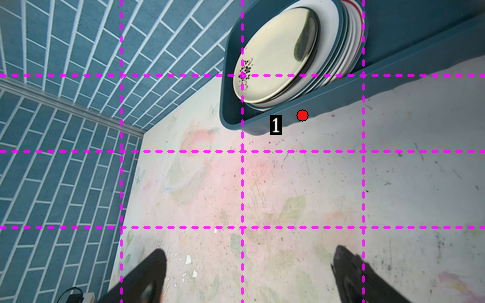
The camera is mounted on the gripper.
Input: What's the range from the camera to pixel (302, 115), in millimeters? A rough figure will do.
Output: Roughly 244 mm
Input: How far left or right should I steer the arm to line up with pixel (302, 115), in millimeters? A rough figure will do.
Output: 83 mm right
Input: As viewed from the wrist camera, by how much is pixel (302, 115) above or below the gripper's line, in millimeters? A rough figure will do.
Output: 28 mm up
